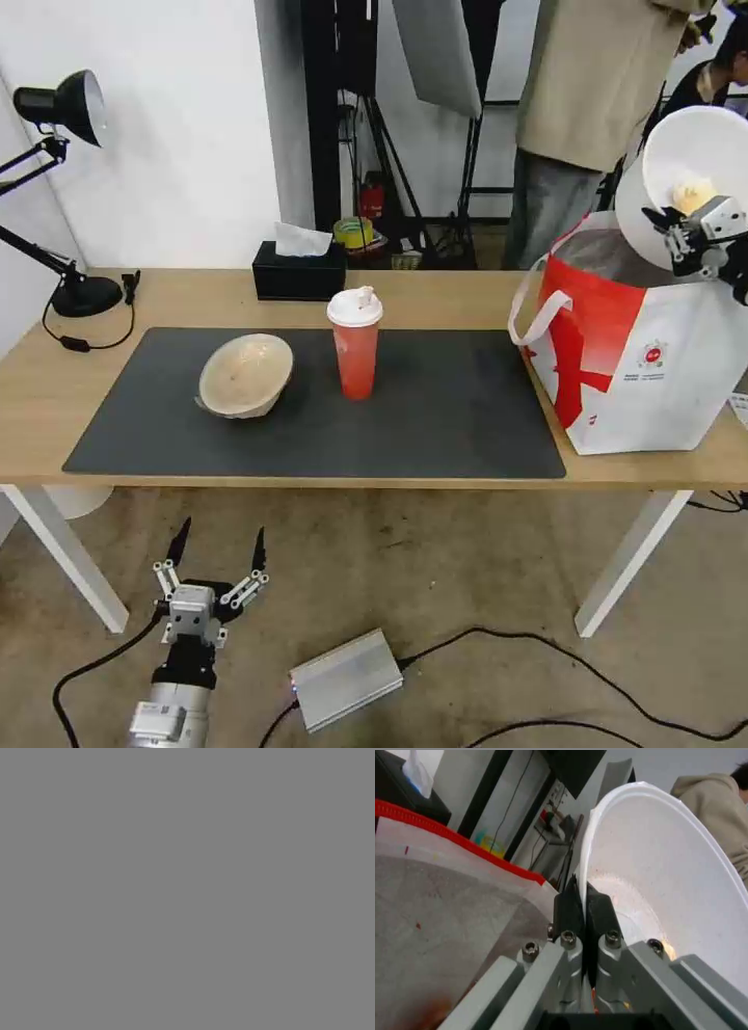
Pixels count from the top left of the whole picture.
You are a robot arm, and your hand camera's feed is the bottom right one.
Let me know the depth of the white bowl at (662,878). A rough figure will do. ~9 inches
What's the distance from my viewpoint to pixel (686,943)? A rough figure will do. ~9 inches
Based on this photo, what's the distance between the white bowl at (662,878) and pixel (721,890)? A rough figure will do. ~2 inches
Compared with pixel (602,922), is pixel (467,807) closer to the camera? no
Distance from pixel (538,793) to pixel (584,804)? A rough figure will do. ~55 inches
